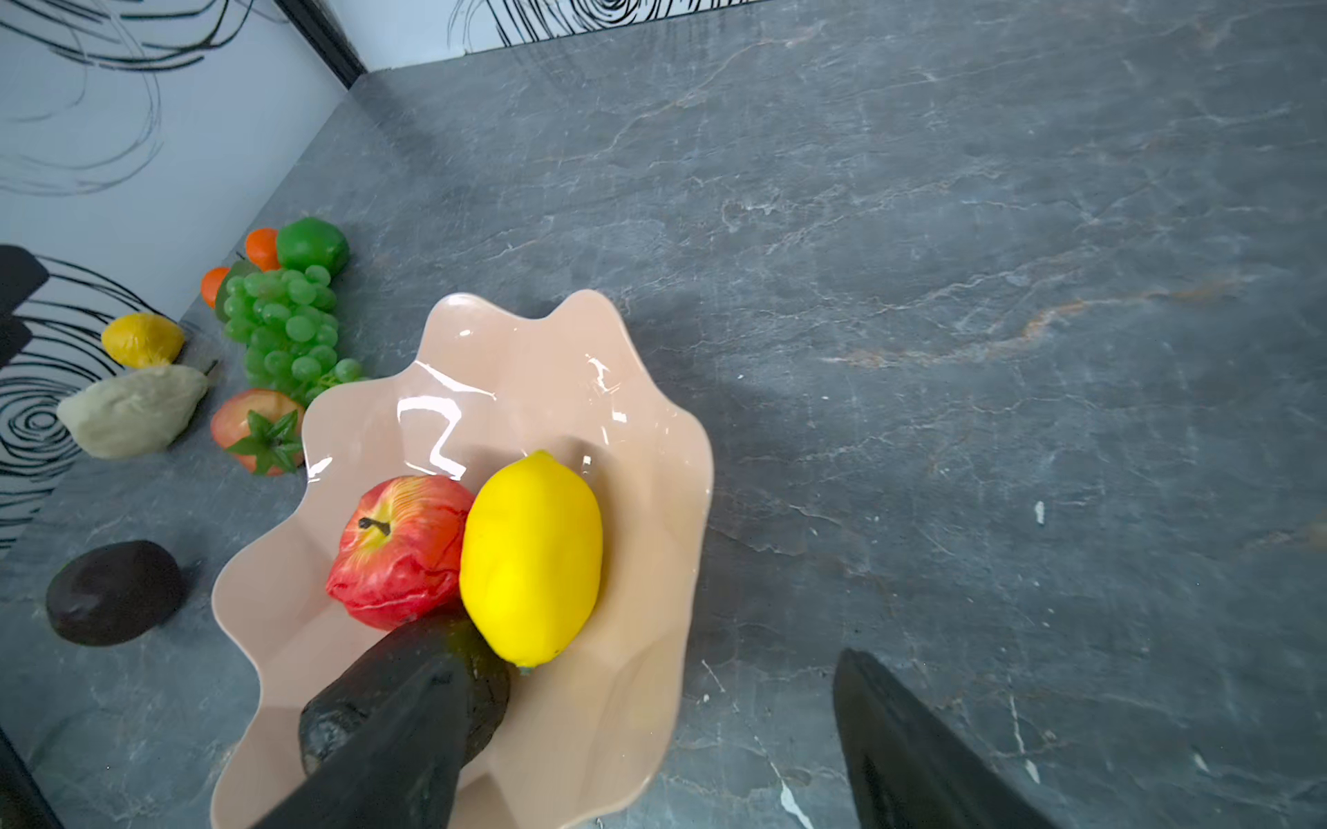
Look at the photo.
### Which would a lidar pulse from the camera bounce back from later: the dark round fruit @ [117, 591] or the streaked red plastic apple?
the dark round fruit

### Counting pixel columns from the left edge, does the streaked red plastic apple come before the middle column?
yes

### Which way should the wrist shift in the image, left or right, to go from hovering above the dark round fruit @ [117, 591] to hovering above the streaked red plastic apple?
right

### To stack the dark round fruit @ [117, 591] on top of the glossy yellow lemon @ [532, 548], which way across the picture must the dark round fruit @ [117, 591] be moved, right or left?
right

